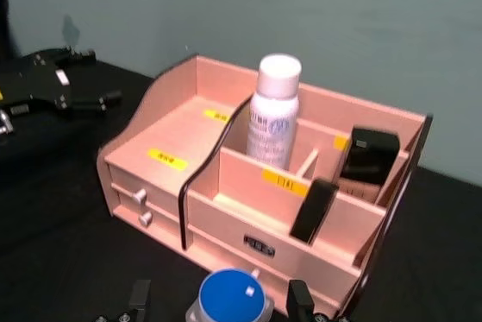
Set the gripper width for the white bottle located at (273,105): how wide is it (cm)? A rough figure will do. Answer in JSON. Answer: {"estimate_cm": 4}
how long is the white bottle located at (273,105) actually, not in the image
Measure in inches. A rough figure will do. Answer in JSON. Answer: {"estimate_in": 4}
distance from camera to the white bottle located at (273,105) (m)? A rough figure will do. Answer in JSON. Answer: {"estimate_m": 0.29}
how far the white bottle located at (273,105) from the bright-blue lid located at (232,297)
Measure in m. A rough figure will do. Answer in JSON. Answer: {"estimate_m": 0.16}
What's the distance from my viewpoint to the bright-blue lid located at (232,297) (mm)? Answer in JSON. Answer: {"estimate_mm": 272}
